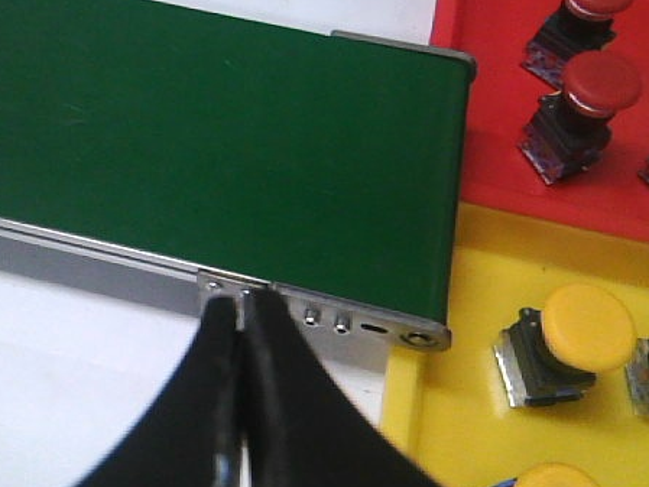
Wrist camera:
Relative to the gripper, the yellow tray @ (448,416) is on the right.
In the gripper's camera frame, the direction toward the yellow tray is down.
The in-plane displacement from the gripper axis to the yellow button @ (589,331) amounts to 13.8 centimetres to the right and 9.9 centimetres down.
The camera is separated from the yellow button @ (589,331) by 29.2 centimetres.
